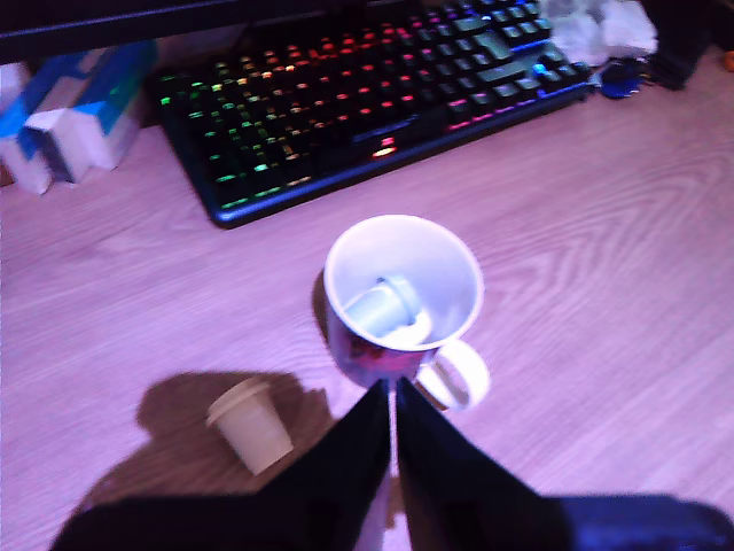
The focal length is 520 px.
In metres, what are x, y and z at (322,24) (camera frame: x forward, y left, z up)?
(0.424, 0.039, 0.208)

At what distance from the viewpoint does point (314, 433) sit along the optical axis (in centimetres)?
29.9

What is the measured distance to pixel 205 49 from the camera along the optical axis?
0.416 metres

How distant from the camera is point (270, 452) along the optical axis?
0.272 m

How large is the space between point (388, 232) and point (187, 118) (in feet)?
0.565

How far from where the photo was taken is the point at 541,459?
1.011 feet

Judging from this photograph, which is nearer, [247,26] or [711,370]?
[711,370]

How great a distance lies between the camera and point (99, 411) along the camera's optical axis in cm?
28.9

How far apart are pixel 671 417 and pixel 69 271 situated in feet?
1.294

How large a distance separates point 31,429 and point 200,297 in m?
0.114

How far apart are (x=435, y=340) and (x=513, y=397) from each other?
2.52 inches

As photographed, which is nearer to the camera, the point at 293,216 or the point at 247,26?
the point at 293,216

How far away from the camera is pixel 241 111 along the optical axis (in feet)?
1.201

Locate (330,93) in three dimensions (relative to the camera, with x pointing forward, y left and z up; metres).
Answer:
(0.388, 0.030, 0.140)

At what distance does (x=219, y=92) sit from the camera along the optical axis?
1.217 feet

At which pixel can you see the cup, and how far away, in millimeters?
(452,269), 292 millimeters

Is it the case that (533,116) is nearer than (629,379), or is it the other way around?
(629,379)

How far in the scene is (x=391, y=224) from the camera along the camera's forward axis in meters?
0.289
